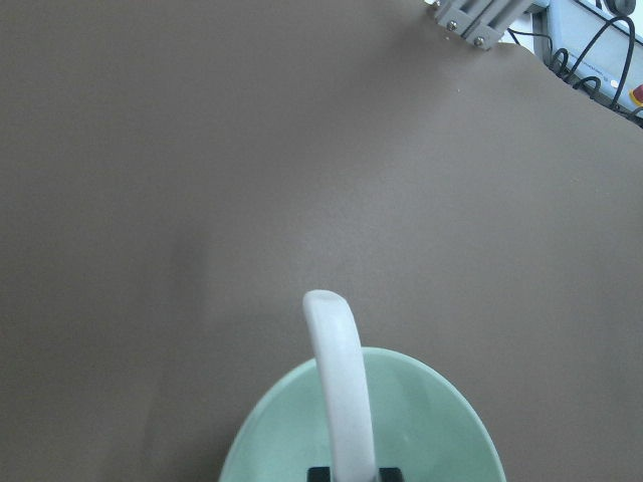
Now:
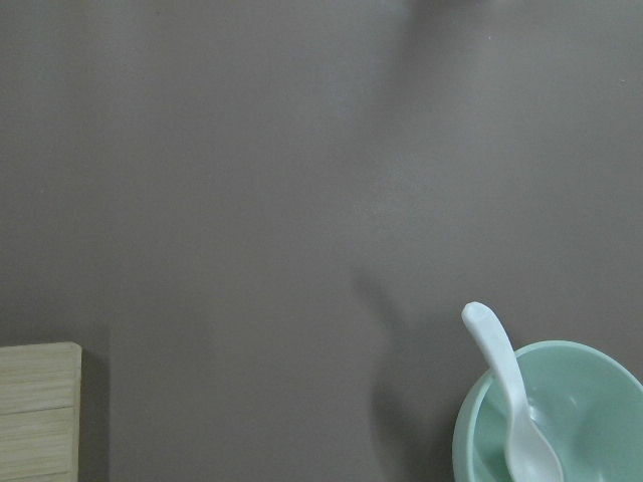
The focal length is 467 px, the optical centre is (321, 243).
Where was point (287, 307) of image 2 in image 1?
[121, 228]
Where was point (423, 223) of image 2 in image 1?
[321, 212]
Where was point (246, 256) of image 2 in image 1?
[101, 159]
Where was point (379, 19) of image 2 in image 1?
[353, 26]
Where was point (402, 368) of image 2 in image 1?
[229, 346]
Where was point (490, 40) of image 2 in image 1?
[457, 90]
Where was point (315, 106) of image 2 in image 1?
[253, 64]
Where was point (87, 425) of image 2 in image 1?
out of view
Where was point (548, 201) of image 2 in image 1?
[464, 247]
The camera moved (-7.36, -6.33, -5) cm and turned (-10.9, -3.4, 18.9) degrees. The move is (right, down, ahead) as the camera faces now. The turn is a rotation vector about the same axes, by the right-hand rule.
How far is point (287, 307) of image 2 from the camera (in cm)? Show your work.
In image 1: (121, 228)
Lens distortion: small
With the camera's turn undone = (121, 228) rotated by (10.9, 3.4, -18.9) degrees = (142, 202)
Parallax in x = 142 - 287 = -145 px
Pixels from centre = 142 - 321 = -179 px
Depth = (focal length * move right - pixels from centre * move ahead) / parallax = (467 * (-7.36) - (-179) * (-5)) / (-145) = (-3437.12 - 895) / (-145) = -4332.12 / (-145) = 29.9 cm
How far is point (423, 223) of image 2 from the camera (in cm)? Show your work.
In image 1: (321, 212)
Lens distortion: small
With the camera's turn undone = (321, 212) rotated by (10.9, 3.4, -18.9) degrees = (323, 119)
Parallax in y = 119 - 223 = -104 px
Pixels from centre = 119 - 243 = -124 px
Depth = (focal length * move down - pixels from centre * move ahead) / parallax = (467 * (-6.33) - (-124) * (-5)) / (-104) = (-2956.11 - 620) / (-104) = -3576.11 / (-104) = 34.4 cm
